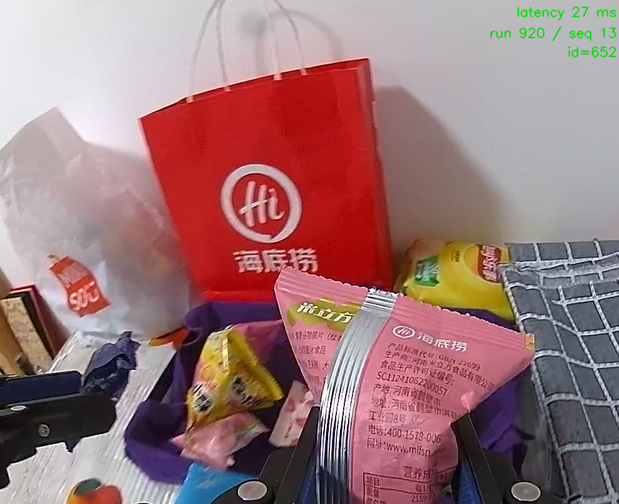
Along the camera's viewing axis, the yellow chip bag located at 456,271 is 396mm out.
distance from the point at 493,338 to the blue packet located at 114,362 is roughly 152mm
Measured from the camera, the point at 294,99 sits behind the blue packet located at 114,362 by 157mm.
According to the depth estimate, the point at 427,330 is 97mm from the camera.
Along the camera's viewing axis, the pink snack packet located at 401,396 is 83mm out.
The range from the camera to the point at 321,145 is 323mm.
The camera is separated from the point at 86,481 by 302mm.
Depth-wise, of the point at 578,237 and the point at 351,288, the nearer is the point at 351,288.
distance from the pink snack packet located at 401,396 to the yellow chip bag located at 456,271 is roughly 342mm
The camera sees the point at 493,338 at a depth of 95mm.
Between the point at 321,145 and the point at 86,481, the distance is 403mm.
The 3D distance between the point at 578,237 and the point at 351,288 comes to 443mm.
